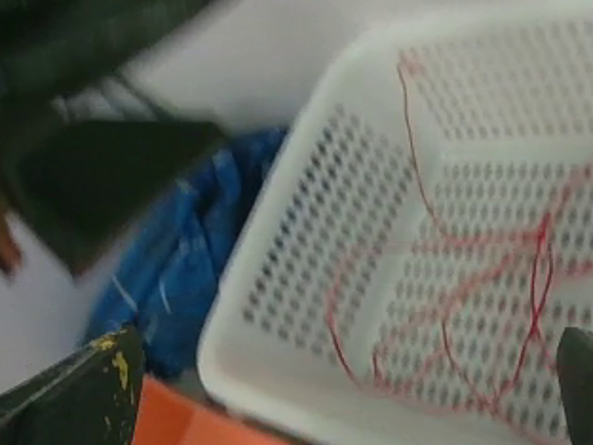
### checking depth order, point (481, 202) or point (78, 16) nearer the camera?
Point (78, 16)

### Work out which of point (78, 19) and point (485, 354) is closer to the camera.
Point (78, 19)

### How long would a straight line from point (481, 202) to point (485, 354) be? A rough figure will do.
11 centimetres

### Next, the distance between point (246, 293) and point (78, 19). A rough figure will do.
30 centimetres

